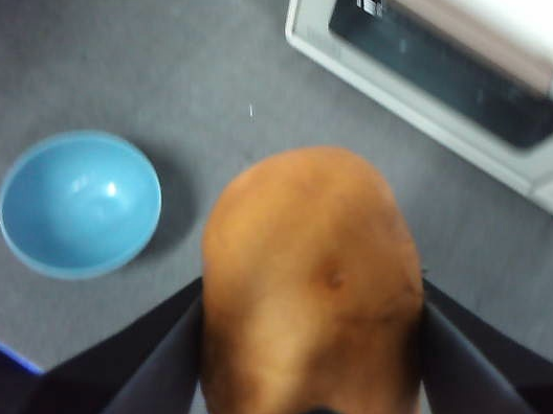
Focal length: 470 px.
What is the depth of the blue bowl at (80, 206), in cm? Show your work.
Real span ≈ 12.2 cm
Opposite edges: (79, 132), (79, 278)
Span in the image = 278 - 132 = 146 px
Depth = focal length · real span / span in the image = 470 · 12.2 / 146 = 39.3 cm
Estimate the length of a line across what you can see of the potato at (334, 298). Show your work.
Real span ≈ 5.1 cm
Opposite edges: (203, 298), (422, 298)
Span in the image = 422 - 203 = 219 px
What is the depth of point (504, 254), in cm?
48.8
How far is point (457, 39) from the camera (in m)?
0.334
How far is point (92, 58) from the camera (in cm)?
47.1
